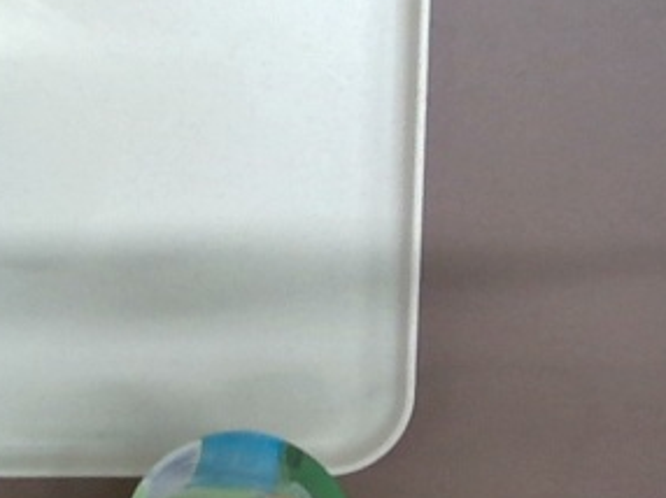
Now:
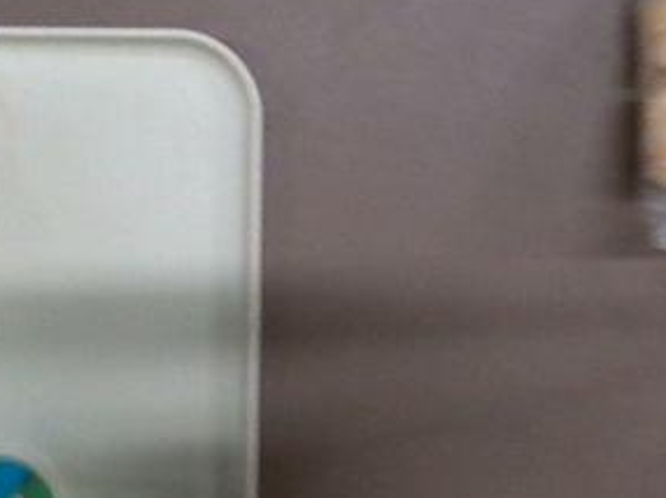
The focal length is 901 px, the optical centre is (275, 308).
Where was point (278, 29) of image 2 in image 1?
out of view
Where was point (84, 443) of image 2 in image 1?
[215, 247]
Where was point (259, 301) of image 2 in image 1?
[422, 69]
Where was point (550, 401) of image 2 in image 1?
out of view
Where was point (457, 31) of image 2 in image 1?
out of view
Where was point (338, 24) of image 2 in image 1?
out of view
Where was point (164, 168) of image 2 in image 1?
out of view
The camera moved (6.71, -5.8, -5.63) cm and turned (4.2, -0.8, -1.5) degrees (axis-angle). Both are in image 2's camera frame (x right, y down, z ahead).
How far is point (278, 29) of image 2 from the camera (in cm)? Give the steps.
Same point in image 1: out of view, so can't triangulate
Depth by eye: about 36.5 cm
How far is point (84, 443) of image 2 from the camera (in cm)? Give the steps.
Same point in image 1: (215, 247)
Lens distortion: small
Corrected for the turn = (215, 247) rotated by (-4.2, 0.8, 1.5) degrees = (229, 312)
Disparity in x = 229 - 84 = 145 px
Pixels from centre = 229 - 275 = -46 px
Depth = (focal length * move right - pixels from centre * move ahead) / disparity = (901 * 6.71 - (-46) * (-5.63)) / 145 = (6045.71 - 258.98) / 145 = 5786.73 / 145 = 39.9 cm
